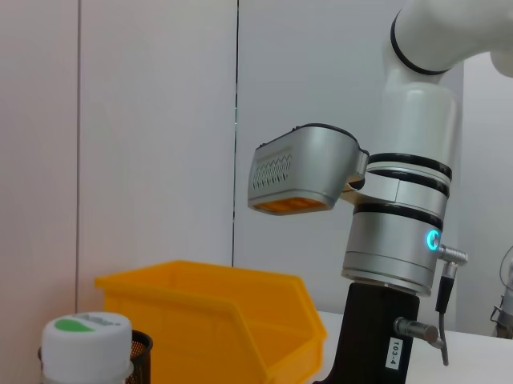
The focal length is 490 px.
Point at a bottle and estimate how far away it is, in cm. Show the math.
Location: (86, 347)
Opposite edges: (42, 348), (131, 348)
Size in the image = 131 − 42 = 89 px
Actual size ≈ 3.2 cm
Depth = focal length × actual size ÷ size in the image = 490 × 3.2 ÷ 89 = 17.6 cm
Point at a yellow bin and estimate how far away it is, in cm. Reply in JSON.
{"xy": [223, 324], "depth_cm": 45.5}
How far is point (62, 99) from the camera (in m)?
0.559
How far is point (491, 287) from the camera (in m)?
2.164
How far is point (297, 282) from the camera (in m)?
0.556
